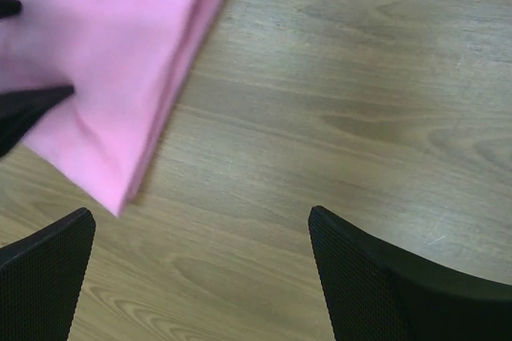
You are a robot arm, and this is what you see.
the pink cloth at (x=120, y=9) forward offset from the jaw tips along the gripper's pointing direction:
16.5 centimetres.
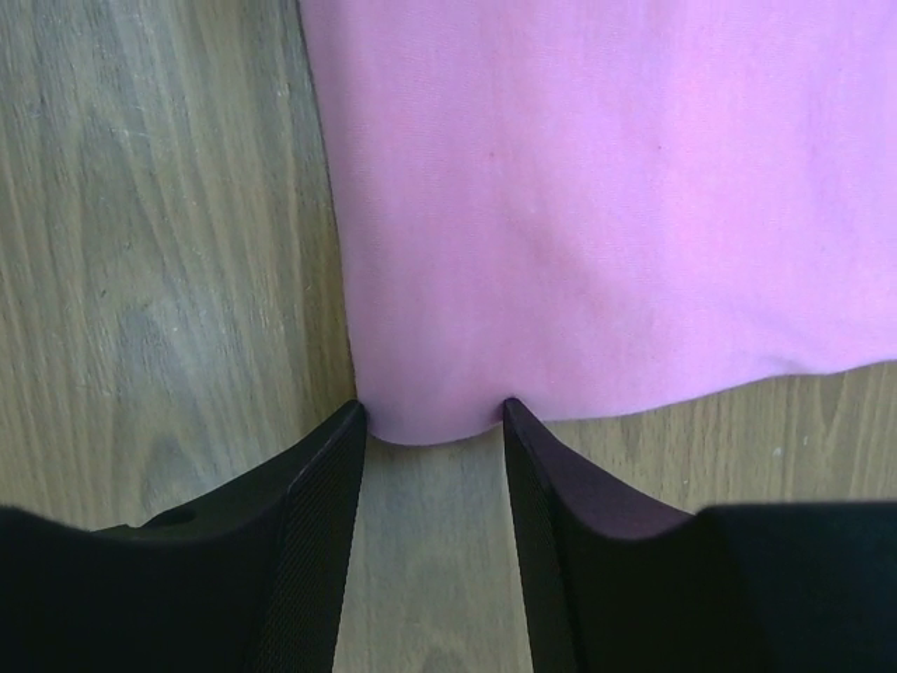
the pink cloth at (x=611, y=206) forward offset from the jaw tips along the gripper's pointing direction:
4.2 centimetres.
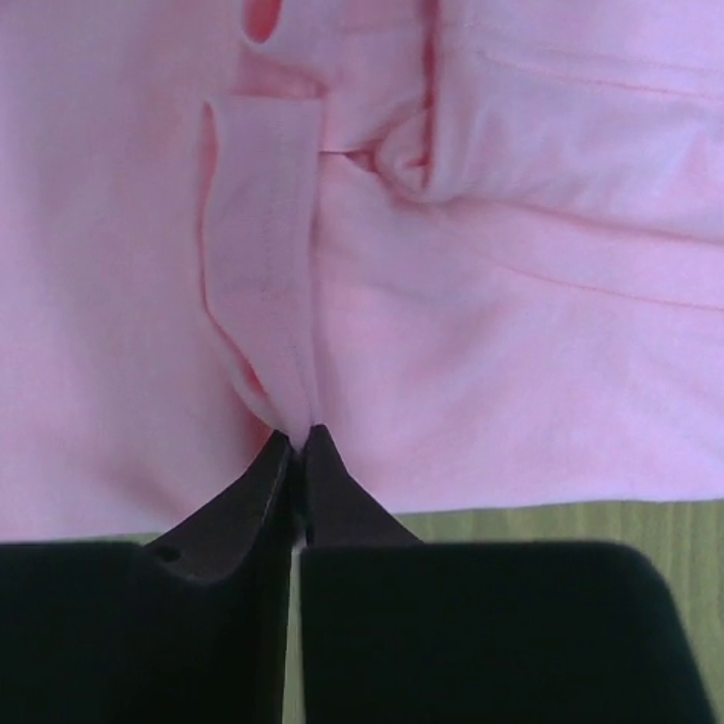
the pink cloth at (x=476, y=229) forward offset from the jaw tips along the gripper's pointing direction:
5.2 centimetres.
